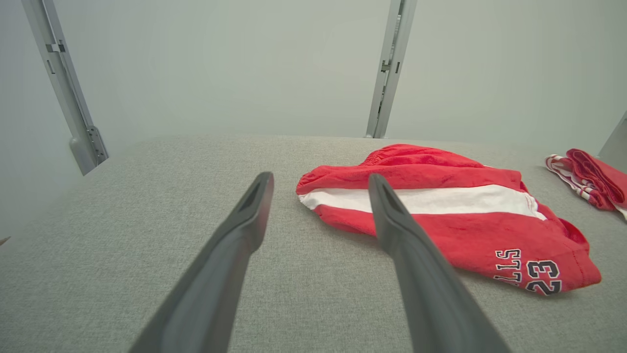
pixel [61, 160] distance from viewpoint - 0.636 meters
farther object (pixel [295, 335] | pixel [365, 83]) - Pixel [365, 83]
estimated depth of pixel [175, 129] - 0.821 meters
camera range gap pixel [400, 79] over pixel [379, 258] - 0.553 meters
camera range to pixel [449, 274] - 0.062 meters
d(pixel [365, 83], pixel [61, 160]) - 0.931 meters
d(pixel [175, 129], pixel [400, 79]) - 0.791 meters
